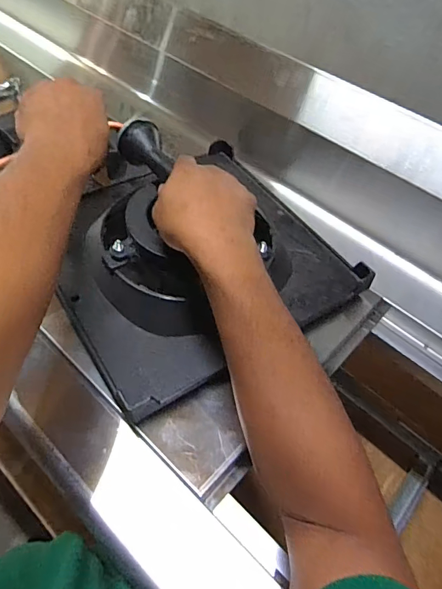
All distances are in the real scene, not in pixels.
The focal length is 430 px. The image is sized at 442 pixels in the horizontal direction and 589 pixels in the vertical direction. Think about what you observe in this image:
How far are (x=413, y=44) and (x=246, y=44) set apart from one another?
0.707 m

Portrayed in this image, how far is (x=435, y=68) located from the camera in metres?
1.045

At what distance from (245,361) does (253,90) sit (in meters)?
0.398

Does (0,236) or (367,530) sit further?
(367,530)

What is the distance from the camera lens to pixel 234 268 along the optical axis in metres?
0.334

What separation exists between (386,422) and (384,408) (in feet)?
0.075

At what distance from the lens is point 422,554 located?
0.639 metres

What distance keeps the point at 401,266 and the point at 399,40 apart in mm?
814

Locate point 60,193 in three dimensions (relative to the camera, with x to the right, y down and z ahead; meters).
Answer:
(-0.122, -0.076, 0.325)

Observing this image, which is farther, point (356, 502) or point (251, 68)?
point (251, 68)

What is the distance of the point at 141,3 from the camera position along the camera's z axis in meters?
0.641

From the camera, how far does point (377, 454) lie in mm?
707

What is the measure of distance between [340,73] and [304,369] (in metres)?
1.143

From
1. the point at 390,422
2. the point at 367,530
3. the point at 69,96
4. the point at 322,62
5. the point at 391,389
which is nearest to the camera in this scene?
the point at 367,530

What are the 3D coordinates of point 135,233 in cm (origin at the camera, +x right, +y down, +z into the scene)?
(-8.5, -6.0, 42.9)

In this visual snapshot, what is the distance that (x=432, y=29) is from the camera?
1002mm

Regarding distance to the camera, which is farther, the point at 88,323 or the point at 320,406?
the point at 88,323

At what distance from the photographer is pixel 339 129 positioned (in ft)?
1.688

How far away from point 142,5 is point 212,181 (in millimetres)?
433

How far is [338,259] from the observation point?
51.2 cm

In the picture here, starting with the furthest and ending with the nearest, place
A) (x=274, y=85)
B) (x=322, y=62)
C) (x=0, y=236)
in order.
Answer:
(x=322, y=62) > (x=274, y=85) > (x=0, y=236)

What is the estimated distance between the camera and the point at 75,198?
353 mm

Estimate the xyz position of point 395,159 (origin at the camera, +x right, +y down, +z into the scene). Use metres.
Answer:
(0.194, -0.151, 0.480)
